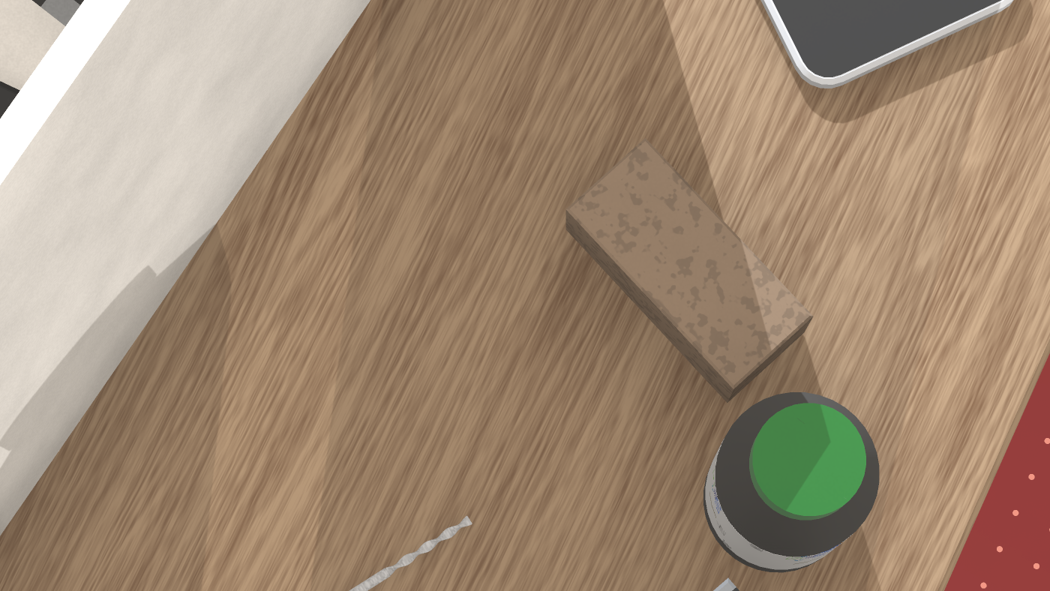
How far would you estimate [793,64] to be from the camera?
868 mm

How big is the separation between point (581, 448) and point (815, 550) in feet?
0.36

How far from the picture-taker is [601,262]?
2.788 feet

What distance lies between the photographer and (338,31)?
0.86 meters

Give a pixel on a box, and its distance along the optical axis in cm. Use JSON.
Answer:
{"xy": [686, 270], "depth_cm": 82.5}

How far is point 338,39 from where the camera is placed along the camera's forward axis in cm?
86.8

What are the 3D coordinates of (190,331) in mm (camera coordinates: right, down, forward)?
(-103, 11, 860)

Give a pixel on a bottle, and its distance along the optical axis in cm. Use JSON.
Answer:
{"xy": [790, 481], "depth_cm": 73.3}

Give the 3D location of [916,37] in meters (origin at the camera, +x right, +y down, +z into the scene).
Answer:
(0.121, -0.080, 0.863)

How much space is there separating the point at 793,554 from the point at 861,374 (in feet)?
0.33

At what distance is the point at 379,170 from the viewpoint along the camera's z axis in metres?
0.87

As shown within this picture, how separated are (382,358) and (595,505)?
0.08 metres

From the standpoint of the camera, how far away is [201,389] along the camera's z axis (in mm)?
857

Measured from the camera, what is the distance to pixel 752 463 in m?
0.73

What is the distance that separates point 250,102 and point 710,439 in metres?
0.17

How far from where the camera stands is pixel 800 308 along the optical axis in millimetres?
823
